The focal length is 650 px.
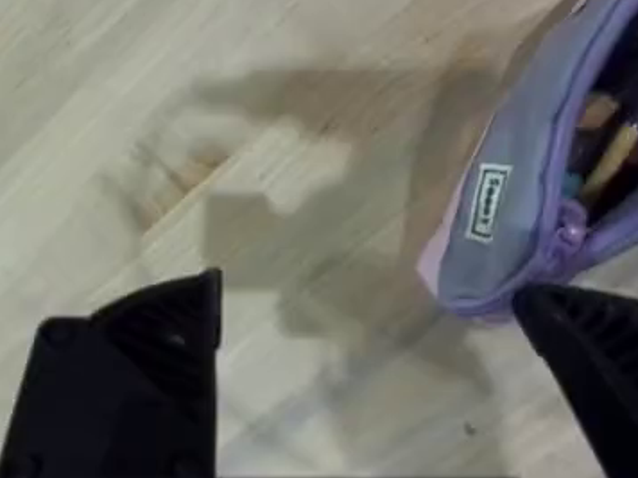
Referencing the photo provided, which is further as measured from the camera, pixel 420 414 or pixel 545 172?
pixel 420 414

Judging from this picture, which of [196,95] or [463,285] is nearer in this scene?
[463,285]

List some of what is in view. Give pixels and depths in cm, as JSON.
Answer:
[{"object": "small label", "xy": [491, 204], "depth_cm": 33.8}]

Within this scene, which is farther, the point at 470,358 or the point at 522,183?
the point at 470,358

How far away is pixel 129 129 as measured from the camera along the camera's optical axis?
1.295 feet

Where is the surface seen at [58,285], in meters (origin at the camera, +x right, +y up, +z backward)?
(-0.169, -0.030, -0.404)

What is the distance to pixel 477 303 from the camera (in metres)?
0.36

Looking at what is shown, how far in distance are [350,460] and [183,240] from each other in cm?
17.5

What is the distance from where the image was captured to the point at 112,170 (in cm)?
39.7

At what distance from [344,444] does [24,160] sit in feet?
0.90

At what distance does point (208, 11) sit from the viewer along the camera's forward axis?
0.39m

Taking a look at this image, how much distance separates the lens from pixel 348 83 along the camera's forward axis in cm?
39.5

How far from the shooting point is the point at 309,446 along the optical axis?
1.369 ft

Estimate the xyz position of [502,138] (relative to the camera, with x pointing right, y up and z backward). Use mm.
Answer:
(93, 51, -355)

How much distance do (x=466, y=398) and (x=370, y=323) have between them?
0.245ft

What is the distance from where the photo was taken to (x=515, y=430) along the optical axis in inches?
16.43

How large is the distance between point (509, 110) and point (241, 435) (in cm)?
25.1

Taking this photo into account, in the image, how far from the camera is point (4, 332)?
1.334 ft
